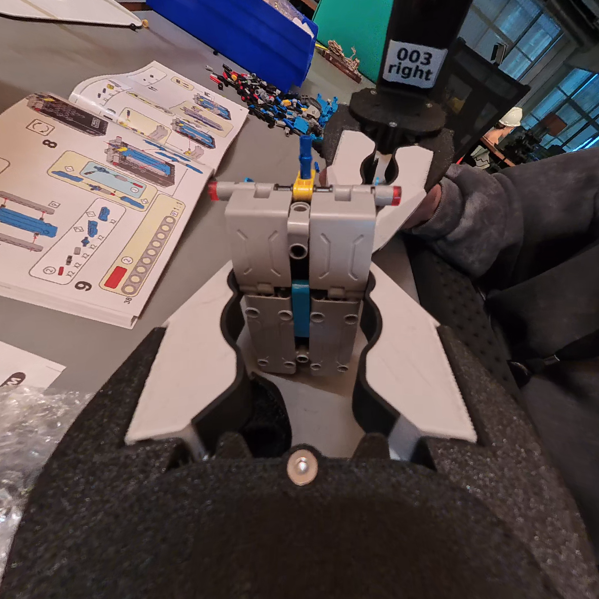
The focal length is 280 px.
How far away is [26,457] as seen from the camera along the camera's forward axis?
91 millimetres

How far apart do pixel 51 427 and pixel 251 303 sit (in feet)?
0.277

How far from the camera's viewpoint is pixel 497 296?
1.264ft

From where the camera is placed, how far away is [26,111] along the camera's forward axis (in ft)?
0.618

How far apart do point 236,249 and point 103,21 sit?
46.3 centimetres

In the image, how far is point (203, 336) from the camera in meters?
0.087

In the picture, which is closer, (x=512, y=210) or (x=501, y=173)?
(x=512, y=210)

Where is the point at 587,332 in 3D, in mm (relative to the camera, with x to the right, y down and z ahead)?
(304, 34, 286)

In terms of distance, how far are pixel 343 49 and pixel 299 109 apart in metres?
1.073

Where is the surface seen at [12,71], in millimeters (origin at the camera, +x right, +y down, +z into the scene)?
(-239, -190, 228)

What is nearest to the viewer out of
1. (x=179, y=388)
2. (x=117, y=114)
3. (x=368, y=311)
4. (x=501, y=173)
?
(x=179, y=388)

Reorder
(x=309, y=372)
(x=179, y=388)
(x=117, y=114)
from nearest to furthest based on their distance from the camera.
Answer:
(x=179, y=388), (x=309, y=372), (x=117, y=114)

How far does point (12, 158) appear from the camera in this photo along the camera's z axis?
0.570 ft

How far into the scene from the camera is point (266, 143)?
37.3 centimetres

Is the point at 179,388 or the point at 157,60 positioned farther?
the point at 157,60

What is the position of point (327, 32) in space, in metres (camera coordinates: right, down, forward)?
(0.123, -1.171, 1.159)

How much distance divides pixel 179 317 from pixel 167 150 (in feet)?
0.668

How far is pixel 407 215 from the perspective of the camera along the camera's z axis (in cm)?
16.3

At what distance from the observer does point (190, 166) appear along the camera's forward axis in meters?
0.233

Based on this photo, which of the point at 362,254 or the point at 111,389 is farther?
the point at 362,254

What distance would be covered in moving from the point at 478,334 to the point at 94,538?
343 mm

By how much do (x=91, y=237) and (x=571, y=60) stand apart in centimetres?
795.2

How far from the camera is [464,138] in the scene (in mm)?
1243
